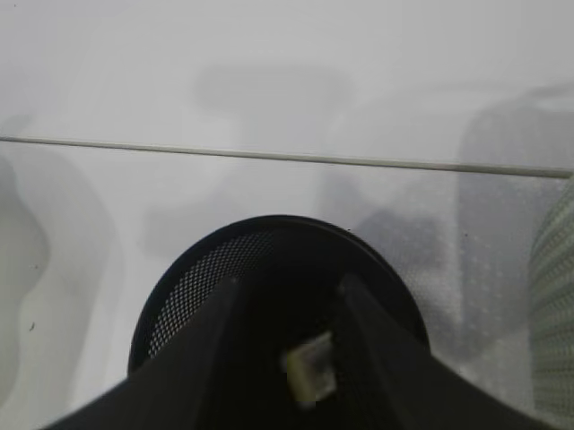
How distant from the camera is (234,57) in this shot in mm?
282

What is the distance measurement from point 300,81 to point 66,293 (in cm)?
18.2

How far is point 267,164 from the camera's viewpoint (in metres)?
0.253

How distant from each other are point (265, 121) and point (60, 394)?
18.4 cm

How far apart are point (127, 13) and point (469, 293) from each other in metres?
0.282

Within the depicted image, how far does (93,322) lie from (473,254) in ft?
0.660

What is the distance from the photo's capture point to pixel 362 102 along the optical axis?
0.256 m

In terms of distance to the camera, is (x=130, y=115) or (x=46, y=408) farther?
(x=130, y=115)

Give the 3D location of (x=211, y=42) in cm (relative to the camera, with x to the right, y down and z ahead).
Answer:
(-5.1, -10.1, 28.9)

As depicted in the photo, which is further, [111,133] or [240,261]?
[111,133]

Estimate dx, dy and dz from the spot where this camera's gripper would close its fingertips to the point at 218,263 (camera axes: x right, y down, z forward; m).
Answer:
(-0.020, -0.005, 0.013)

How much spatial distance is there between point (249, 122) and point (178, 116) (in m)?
0.046

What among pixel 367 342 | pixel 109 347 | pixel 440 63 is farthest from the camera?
pixel 440 63

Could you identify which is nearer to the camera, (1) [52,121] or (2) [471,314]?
(2) [471,314]

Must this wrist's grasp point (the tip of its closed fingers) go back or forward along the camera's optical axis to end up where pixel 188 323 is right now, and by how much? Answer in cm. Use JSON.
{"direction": "back", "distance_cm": 2.9}

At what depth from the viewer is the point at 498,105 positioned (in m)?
0.241

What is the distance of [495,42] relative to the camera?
0.254m

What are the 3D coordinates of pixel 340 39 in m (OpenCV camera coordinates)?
(0.032, -0.097, 0.273)

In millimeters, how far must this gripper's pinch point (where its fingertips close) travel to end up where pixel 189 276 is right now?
31

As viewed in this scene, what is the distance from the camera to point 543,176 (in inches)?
8.79

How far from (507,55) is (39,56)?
0.304 m

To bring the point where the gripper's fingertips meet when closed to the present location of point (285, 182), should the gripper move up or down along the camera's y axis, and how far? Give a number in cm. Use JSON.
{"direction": "up", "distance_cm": 3.4}

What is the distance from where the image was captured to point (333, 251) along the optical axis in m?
0.135

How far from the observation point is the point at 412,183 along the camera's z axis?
0.769ft

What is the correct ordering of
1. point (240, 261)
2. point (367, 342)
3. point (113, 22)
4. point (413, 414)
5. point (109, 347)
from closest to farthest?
point (413, 414) → point (367, 342) → point (240, 261) → point (109, 347) → point (113, 22)

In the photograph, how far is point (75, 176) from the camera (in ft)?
0.896

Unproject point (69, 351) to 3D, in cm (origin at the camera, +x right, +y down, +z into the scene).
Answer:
(-11.7, 8.2, 23.7)
